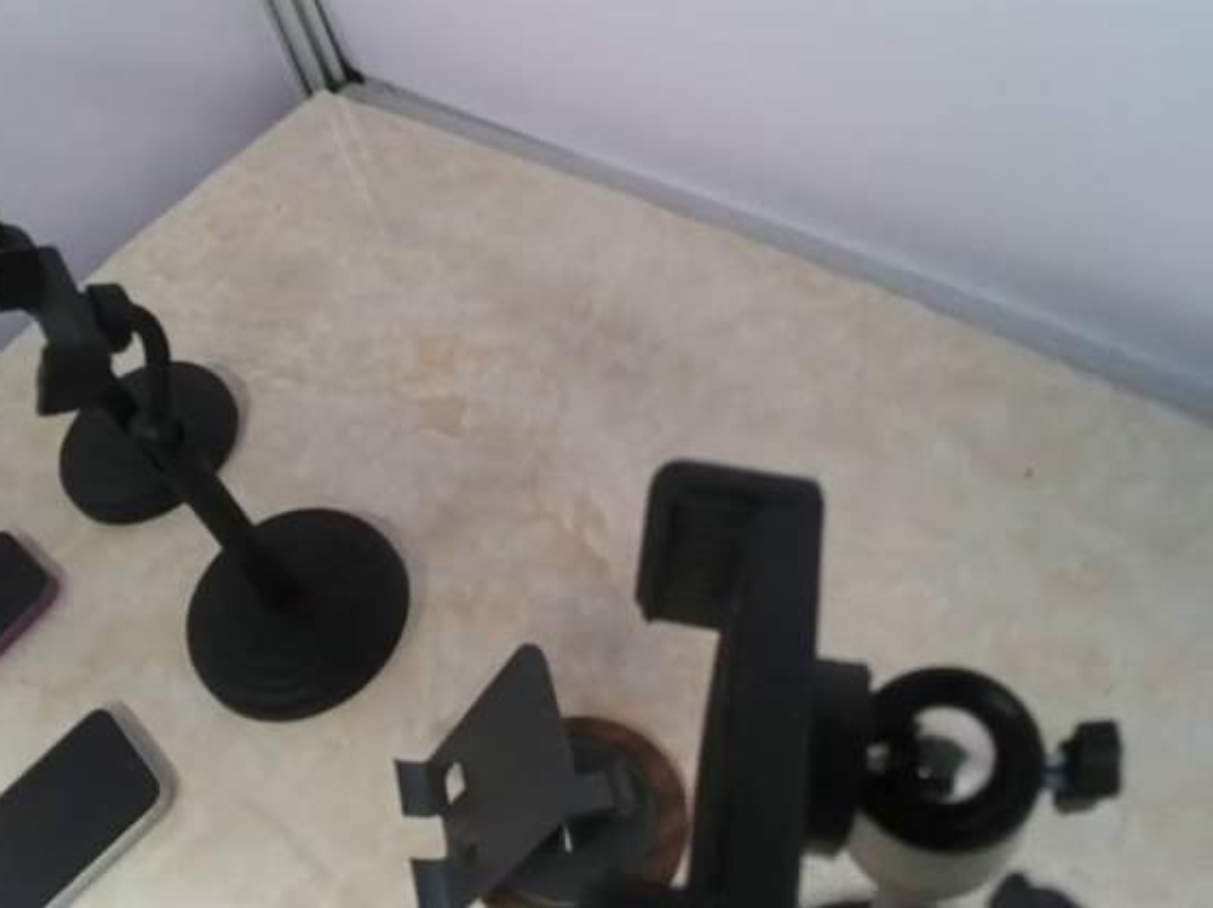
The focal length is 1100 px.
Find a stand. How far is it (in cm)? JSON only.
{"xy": [557, 799], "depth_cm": 34.2}
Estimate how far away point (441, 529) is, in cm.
54.4
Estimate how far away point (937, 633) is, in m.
0.443
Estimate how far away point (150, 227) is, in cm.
79.0
